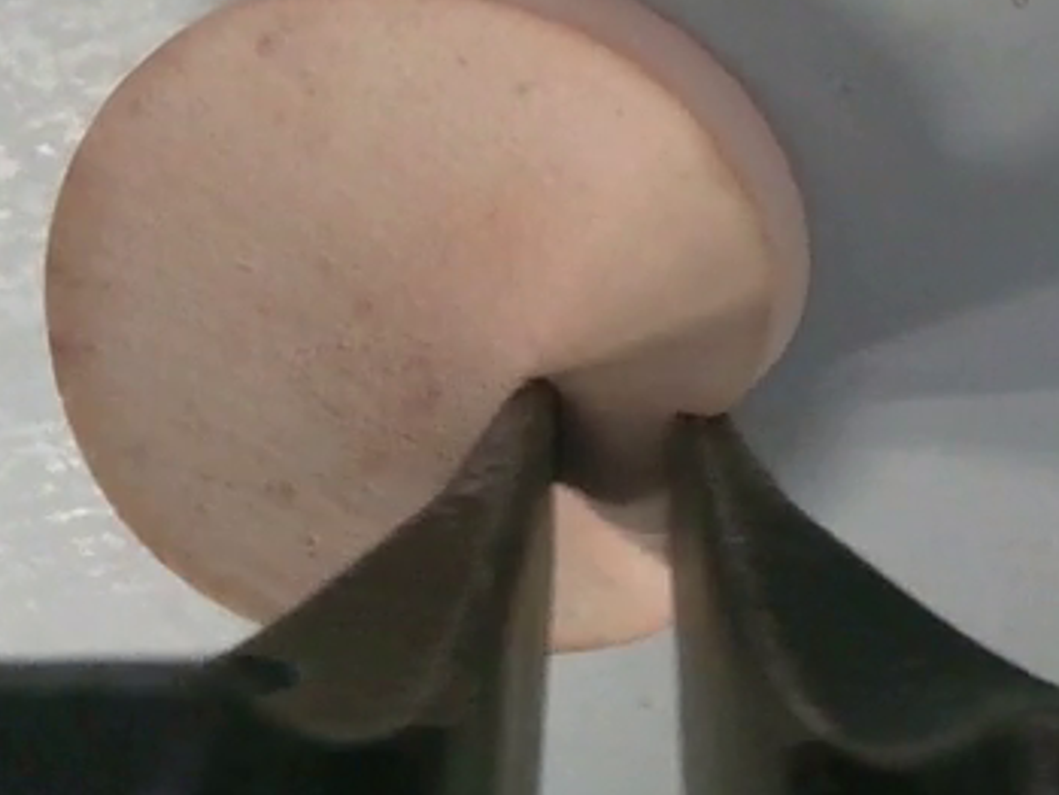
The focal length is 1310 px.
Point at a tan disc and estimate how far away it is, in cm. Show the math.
Pixel: (432, 183)
Edge pixels: (51, 253), (791, 327)
Size in pixels = √((791 − 51)² + (327 − 253)²) = 744 px
Real size ≈ 7.8 cm
Distance = focal length × real size ÷ size in pixels = 1310 × 7.8 ÷ 744 = 13.7 cm
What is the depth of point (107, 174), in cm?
13.1
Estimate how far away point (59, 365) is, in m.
0.144
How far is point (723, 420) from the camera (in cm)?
13.0
